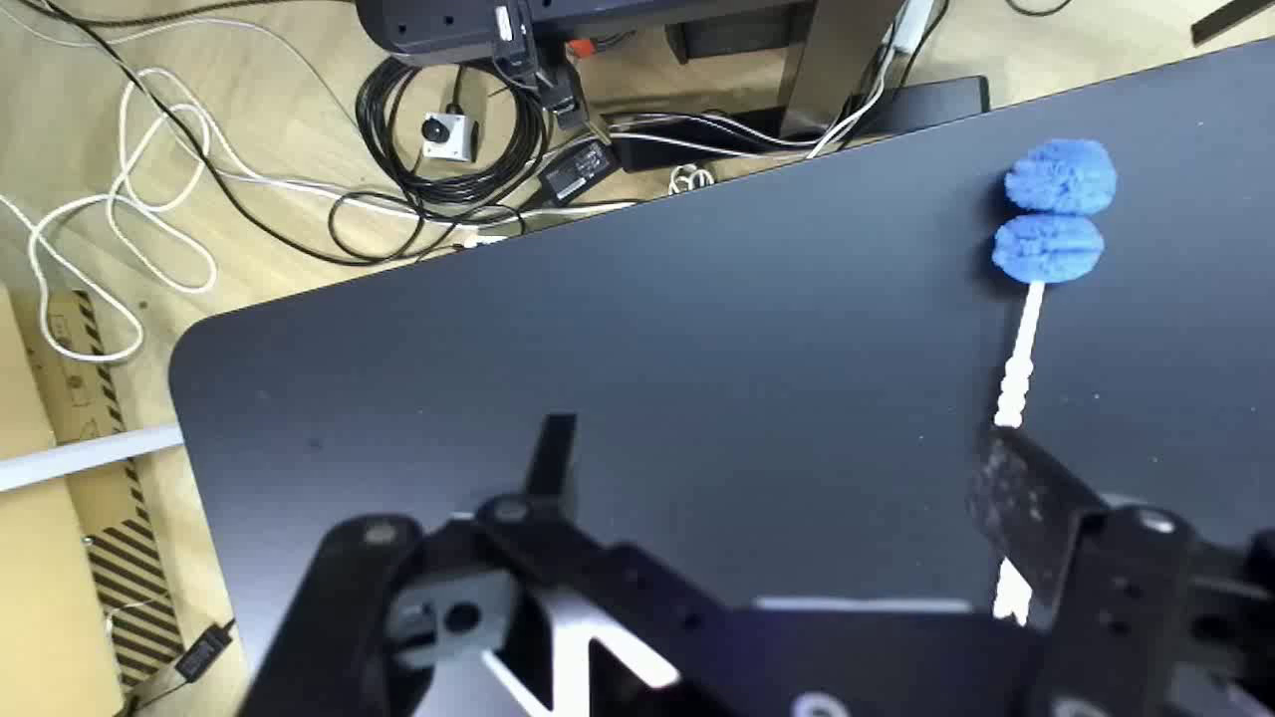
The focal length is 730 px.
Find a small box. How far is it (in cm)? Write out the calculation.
Position in the image: (448, 139)
Edges: (422, 136), (472, 138)
Size in the image = √((472 - 422)² + (138 - 136)²) = 50 px
True size ≈ 9.1 cm
Distance from the camera = focal length · true size / size in the image = 730 · 9.1 / 50 = 132.9 cm
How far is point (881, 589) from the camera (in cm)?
54.9
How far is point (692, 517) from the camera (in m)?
0.562
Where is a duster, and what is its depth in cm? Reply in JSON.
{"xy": [1047, 248], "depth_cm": 47.3}
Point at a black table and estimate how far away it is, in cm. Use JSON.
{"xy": [697, 359], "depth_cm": 55.0}
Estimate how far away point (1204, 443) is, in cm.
50.9
